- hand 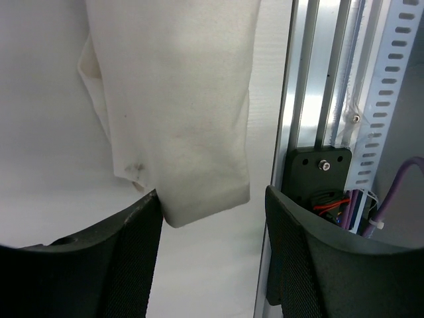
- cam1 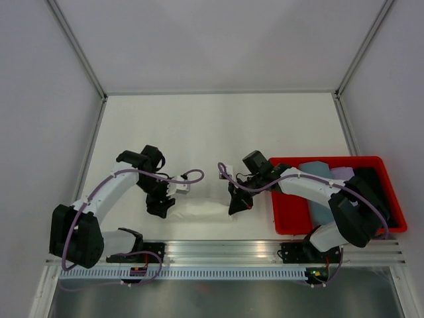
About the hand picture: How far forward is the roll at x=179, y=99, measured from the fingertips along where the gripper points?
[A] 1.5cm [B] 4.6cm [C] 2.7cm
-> A
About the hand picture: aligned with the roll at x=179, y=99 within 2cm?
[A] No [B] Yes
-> A
